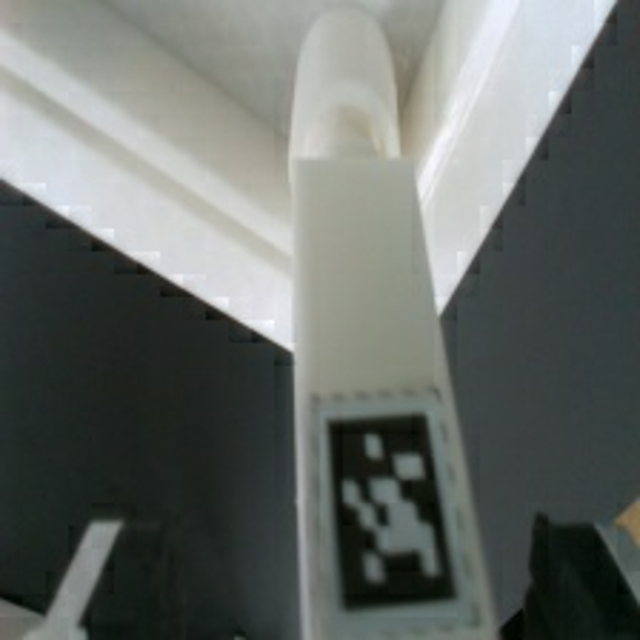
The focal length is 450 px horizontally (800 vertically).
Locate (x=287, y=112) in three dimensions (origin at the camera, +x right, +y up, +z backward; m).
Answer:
(-0.013, 0.039, -0.156)

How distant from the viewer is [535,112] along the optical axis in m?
0.123

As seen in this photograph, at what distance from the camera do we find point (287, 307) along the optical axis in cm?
15.9

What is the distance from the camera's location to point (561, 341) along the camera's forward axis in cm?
20.1

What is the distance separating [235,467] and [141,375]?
59 millimetres

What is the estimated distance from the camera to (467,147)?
0.130 metres

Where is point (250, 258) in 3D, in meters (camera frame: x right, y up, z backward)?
(-0.025, 0.011, -0.150)

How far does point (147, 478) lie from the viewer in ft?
0.852

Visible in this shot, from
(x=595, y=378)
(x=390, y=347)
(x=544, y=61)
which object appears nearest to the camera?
(x=390, y=347)

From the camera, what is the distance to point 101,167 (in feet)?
0.453

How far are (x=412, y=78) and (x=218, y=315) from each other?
0.103 metres

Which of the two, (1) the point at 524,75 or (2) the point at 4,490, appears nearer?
(1) the point at 524,75

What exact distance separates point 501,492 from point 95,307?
215 mm

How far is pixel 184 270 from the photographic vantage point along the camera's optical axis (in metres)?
0.153

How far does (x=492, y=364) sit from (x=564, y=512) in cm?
9.2

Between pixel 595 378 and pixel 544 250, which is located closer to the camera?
pixel 544 250

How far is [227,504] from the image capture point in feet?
0.881

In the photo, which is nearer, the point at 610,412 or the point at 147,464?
the point at 610,412

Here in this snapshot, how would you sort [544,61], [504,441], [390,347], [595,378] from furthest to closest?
[504,441], [595,378], [544,61], [390,347]

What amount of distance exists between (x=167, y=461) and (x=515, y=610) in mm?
237

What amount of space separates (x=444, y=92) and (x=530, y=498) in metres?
0.176

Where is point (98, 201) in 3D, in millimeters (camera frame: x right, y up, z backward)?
(-71, 20, -143)

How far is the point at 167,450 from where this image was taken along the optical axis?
0.247 meters
